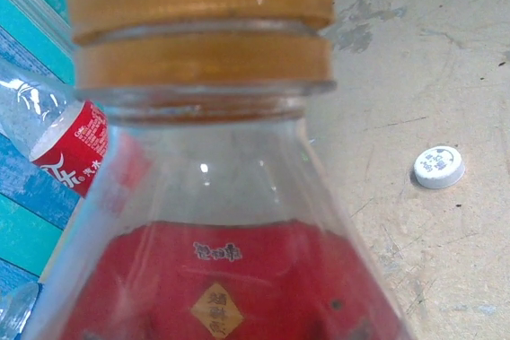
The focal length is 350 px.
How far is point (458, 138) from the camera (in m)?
0.255
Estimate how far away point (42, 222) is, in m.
0.614
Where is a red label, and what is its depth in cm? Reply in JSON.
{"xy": [74, 161], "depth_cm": 27.3}
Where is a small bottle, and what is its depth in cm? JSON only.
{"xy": [57, 131], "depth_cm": 26.0}
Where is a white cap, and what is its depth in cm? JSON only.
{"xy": [438, 169], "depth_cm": 23.7}
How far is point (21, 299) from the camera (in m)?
0.250
